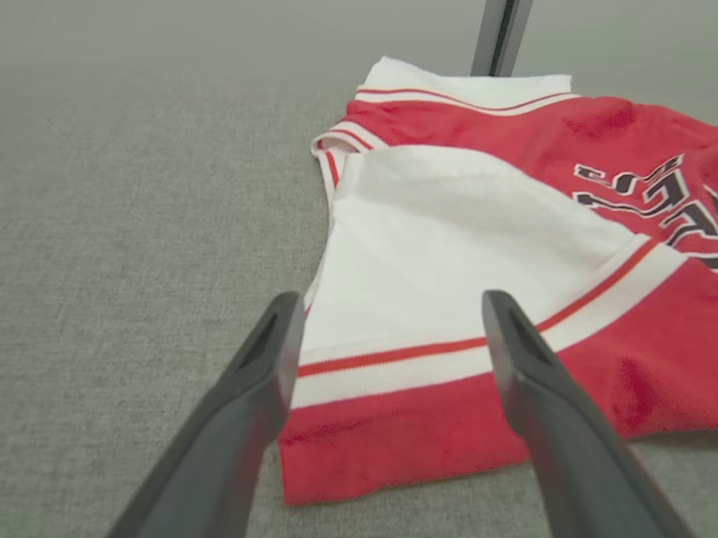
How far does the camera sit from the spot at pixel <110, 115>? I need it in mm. 293 mm
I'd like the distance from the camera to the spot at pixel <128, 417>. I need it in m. 0.149 m
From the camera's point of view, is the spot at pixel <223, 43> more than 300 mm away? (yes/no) yes
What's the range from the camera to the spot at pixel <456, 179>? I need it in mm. 193 mm
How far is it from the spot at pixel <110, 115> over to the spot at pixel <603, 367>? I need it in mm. 311 mm
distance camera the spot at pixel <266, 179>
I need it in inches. 9.4 in
